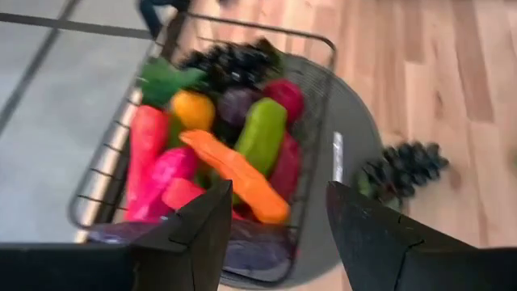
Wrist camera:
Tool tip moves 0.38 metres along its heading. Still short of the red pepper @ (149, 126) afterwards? no
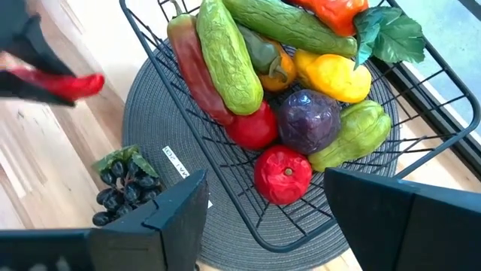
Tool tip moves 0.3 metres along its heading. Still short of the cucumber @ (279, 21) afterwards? no
